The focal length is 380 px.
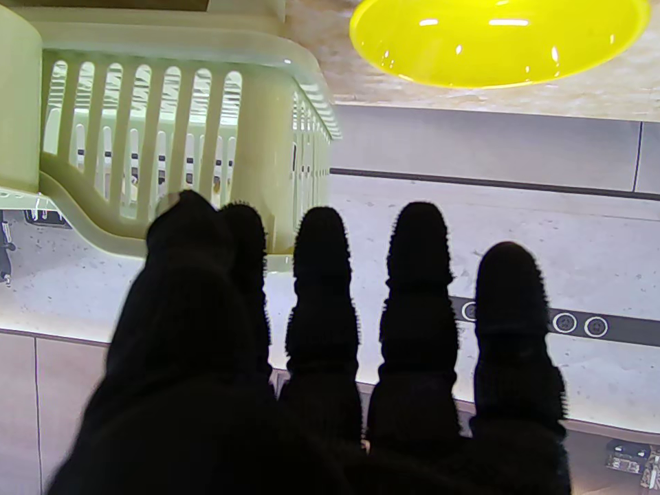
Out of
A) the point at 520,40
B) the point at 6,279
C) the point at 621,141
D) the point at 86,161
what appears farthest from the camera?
the point at 6,279

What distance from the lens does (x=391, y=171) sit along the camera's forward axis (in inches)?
20.88

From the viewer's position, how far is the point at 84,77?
0.258 m

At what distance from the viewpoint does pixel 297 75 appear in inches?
9.79

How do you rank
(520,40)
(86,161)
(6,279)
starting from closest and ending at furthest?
(520,40), (86,161), (6,279)

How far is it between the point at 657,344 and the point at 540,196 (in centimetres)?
25.9

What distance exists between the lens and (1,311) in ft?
2.230

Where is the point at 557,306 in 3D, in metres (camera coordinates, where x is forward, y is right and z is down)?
(0.500, 0.314, 0.081)

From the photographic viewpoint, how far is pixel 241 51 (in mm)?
230

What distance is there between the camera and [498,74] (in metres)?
0.242

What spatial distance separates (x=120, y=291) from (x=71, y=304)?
0.318ft

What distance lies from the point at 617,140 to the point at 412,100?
27.3cm

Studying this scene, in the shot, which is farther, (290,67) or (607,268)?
(607,268)

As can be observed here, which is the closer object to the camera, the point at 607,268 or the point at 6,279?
the point at 607,268

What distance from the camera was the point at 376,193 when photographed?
0.539 meters

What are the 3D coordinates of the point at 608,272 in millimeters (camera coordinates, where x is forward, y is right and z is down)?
(485, 374, 34)

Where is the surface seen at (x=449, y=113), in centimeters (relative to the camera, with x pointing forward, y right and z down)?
(50.5, 16.2, -18.1)

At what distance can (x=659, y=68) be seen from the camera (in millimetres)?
293

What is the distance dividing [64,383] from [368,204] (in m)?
0.631

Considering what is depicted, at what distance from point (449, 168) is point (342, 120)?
0.545ft

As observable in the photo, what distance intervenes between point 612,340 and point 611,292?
0.068 metres

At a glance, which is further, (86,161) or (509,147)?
(509,147)

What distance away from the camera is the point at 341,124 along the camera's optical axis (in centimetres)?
53.8
